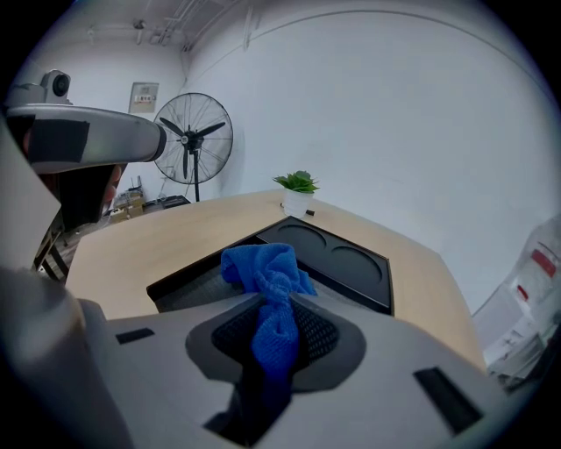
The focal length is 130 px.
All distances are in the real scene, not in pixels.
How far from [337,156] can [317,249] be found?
619mm

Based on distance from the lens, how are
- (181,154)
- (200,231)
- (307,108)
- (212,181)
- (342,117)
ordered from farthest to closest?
1. (212,181)
2. (181,154)
3. (307,108)
4. (342,117)
5. (200,231)

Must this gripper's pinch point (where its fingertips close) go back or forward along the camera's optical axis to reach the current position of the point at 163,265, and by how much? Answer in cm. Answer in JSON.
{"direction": "forward", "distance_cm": 8.1}

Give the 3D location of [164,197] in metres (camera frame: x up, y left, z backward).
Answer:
(0.517, 2.126, -1.949)

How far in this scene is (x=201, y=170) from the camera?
3.267 ft

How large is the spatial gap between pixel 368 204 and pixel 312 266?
605 millimetres

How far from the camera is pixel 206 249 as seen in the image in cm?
24.8

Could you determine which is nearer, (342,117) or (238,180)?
(342,117)

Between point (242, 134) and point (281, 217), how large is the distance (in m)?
0.91

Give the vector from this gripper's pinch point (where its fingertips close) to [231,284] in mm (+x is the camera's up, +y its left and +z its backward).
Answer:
(-8, 43, -20)

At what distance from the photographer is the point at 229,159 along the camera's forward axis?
3.602 feet

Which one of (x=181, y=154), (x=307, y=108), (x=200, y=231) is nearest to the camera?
(x=200, y=231)

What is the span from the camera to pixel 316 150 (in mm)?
652

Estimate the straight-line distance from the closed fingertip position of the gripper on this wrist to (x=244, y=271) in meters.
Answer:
0.03

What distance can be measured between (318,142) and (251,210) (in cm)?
52.8

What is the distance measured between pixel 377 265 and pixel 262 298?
0.17 m

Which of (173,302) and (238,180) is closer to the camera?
(173,302)

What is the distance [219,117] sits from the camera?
0.76 meters

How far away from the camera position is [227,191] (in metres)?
1.25

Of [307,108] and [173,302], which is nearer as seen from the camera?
[173,302]

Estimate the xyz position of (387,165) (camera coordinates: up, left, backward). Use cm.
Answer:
(27.4, -48.7, -47.0)

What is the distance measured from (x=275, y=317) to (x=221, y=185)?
1.43 metres

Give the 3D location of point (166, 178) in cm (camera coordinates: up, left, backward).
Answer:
(85.0, 202.6, -187.0)

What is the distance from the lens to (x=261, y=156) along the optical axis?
880 mm

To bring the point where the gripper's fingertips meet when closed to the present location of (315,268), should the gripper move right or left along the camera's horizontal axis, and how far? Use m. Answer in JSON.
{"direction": "right", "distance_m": 0.047}

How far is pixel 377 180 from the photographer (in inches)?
20.47

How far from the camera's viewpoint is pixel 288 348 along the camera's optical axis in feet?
0.23
